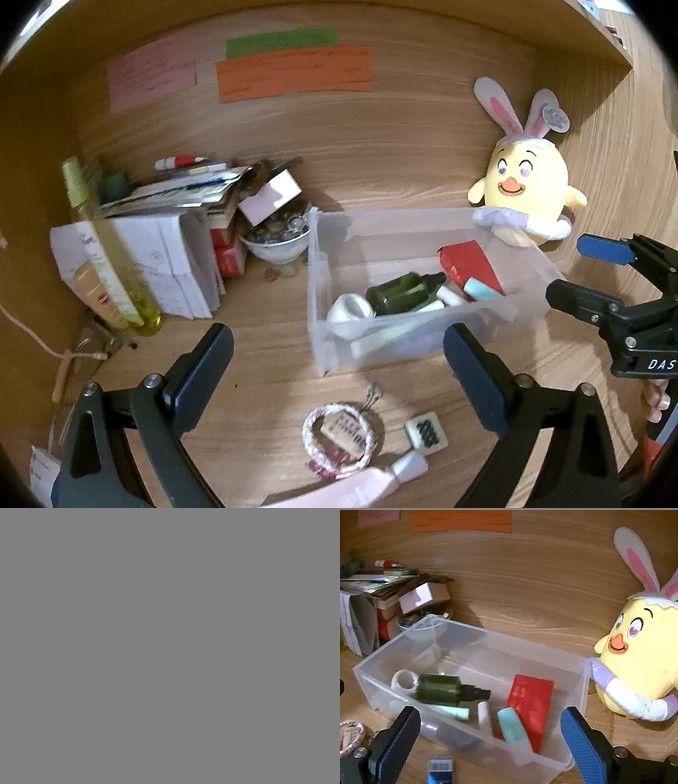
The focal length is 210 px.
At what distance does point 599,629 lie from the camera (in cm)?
35.8

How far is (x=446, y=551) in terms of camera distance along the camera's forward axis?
14.02 inches

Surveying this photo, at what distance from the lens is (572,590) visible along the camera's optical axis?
1.110 feet

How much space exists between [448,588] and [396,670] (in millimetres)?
204

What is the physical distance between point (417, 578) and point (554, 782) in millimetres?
376

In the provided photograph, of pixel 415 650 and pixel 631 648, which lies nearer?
pixel 631 648

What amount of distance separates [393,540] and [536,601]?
33.6cm

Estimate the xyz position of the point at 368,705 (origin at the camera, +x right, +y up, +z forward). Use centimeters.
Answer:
(-20.6, -8.6, 24.6)

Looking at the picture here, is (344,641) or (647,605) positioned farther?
(344,641)

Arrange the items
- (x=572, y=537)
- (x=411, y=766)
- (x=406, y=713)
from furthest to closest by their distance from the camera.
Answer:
(x=572, y=537), (x=411, y=766), (x=406, y=713)

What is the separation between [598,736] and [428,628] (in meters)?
0.303

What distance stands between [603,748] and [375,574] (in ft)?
1.437

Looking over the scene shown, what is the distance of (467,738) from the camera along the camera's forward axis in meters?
0.169

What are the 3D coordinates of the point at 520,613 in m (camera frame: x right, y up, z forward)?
(0.022, 0.063, 0.386)

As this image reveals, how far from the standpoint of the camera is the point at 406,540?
35.6 centimetres

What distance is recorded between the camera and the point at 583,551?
0.298 meters

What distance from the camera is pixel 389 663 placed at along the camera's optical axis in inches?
9.91

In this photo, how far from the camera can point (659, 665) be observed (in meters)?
0.199

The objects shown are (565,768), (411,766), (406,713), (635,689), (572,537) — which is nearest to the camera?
(406,713)

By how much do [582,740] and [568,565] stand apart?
0.300m

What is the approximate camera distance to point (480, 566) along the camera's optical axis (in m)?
0.358

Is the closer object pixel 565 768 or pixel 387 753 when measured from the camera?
pixel 387 753

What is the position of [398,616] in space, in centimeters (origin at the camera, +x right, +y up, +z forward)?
(-21.5, 6.1, 36.3)
